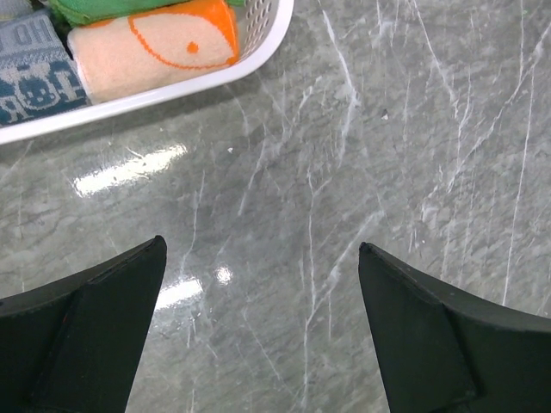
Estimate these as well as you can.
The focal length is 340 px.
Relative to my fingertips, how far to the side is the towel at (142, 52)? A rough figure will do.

10 cm left

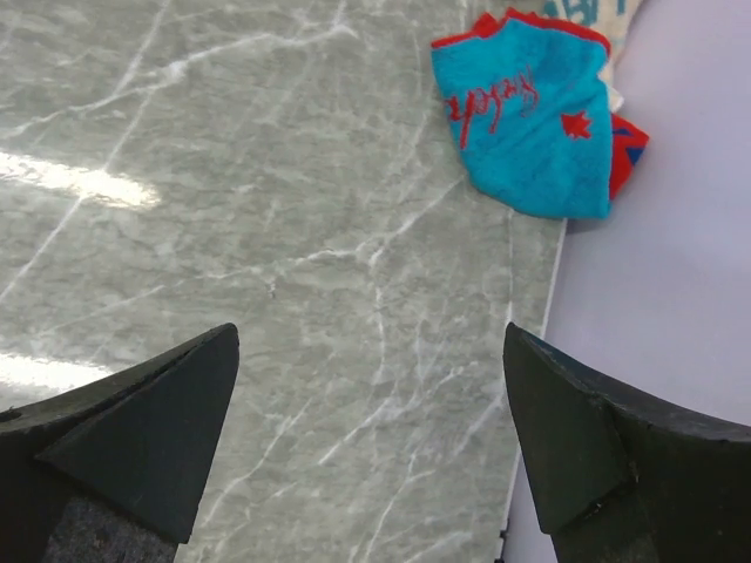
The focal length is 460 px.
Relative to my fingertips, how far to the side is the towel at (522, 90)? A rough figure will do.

12 cm right

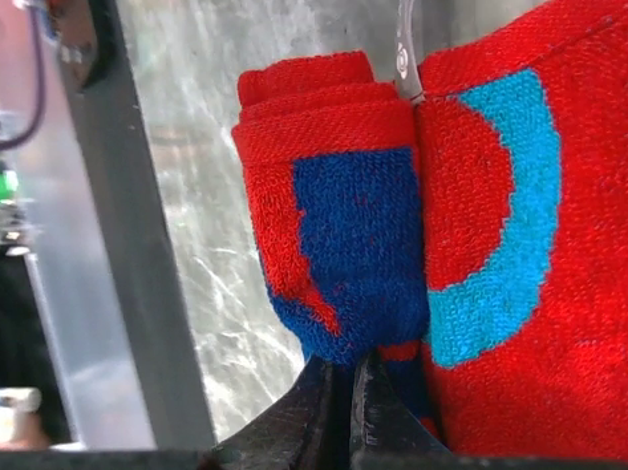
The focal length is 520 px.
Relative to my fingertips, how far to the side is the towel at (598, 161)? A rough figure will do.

5 cm right

